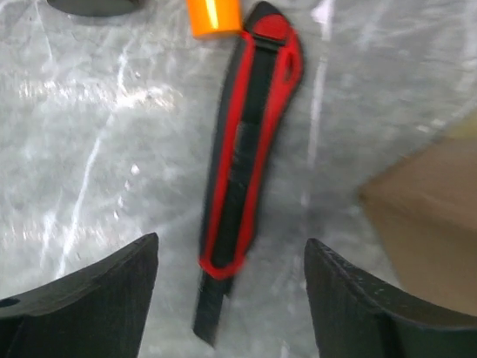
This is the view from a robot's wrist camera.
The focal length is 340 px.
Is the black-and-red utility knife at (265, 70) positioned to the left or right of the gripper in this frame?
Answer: right
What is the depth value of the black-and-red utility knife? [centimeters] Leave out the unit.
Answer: 17.4
